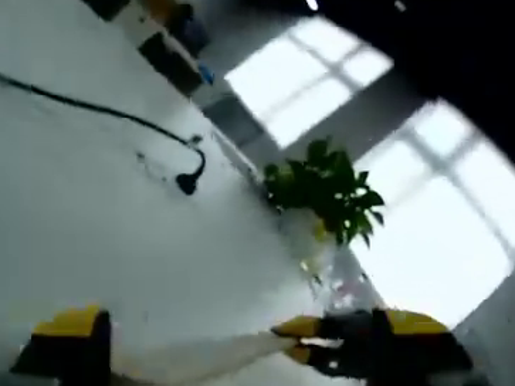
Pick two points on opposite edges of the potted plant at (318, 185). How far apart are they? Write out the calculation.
Real span ≈ 36.5 cm
Endpoints: (287, 162), (371, 225)
Span in pixels = √((371 - 287)² + (225 - 162)²) = 105 px
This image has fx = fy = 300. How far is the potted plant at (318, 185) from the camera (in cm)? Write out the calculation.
Depth = focal length × real span / span in pixels = 300 × 36.5 / 105 = 104.3 cm
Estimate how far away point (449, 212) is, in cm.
217.7
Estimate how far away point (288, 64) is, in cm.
372.9
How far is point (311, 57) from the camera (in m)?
3.610
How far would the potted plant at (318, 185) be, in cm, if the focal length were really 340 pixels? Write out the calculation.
Depth = focal length × real span / span in pixels = 340 × 36.5 / 105 = 118.2 cm
